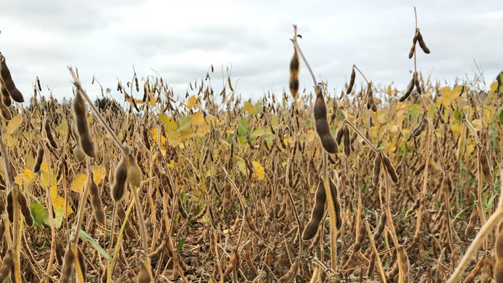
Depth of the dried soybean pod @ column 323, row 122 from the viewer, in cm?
The camera is 43.9 centimeters from the dried soybean pod @ column 323, row 122.

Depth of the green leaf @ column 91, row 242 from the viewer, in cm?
The camera is 50.6 centimeters from the green leaf @ column 91, row 242.

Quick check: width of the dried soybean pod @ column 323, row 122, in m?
Just about 0.009 meters.

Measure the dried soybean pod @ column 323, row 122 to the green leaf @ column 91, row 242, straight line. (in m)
Roughly 0.233 meters.

